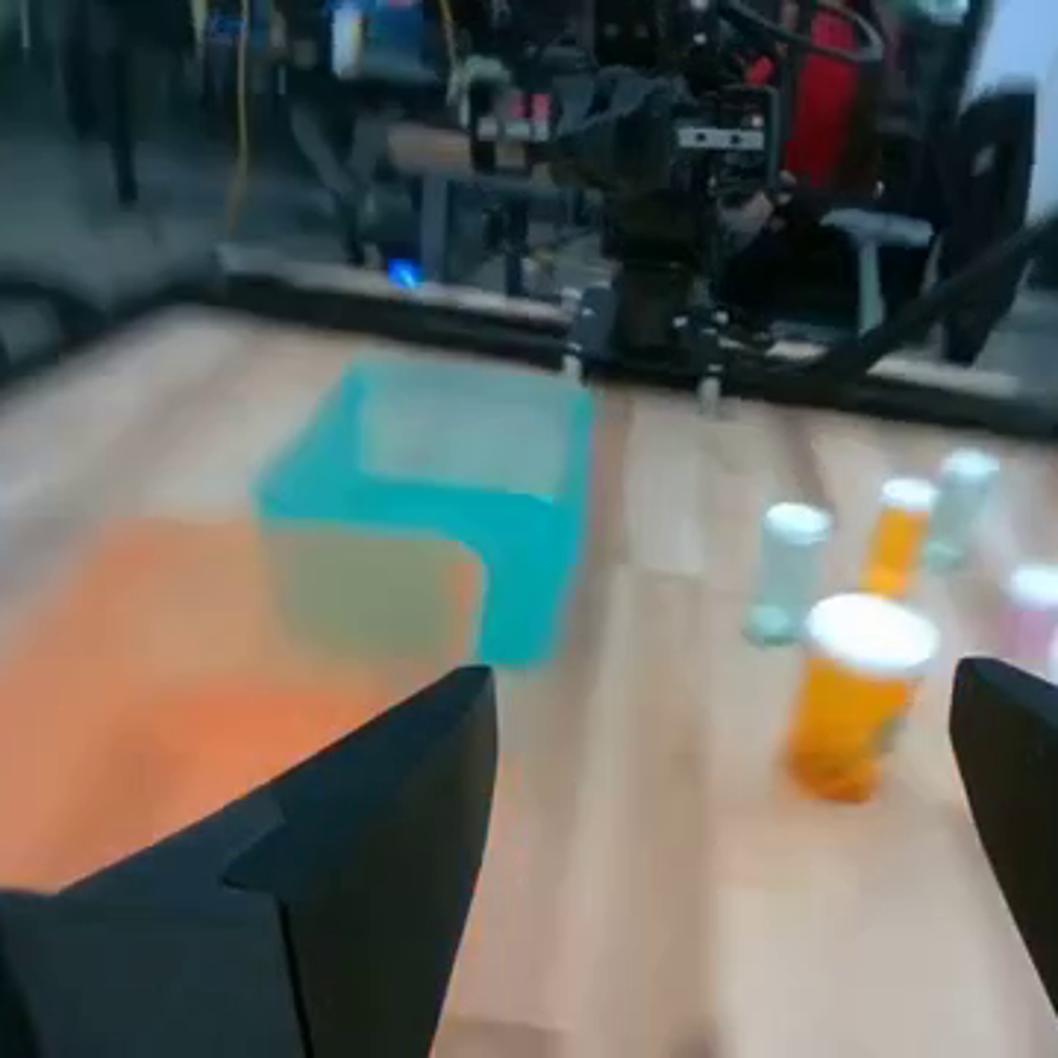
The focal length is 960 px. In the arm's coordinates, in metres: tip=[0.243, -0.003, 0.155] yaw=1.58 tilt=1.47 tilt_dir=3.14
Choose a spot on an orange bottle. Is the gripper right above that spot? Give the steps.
Orange bottle: at (862, 692)
Spot straight below the gripper: below the image
Gap right in the image ≈ 0.093 m
Gap up in the image ≈ 0.187 m
Image right, in the arm's axes = (cos(yaw), sin(yaw)) = (cos(1.58), sin(1.58)) = (-0.009, 1.000)
Image up, in the arm's axes = (-sin(yaw), cos(yaw)) = (-1.000, -0.009)
Move = gap right · image right + gap up · image up = 0.093 · (-0.009, 1.000) + 0.187 · (-1.000, -0.009) = (-0.188, 0.091) m
Target = tip + move = (0.243, -0.003) + (-0.188, 0.091) = (0.055, 0.088) m
Length of the move = √((-0.188)² + 0.091²) = 0.209 m
Lined up (within 0.02 m)? 0.209 ≥ 0.02, so no
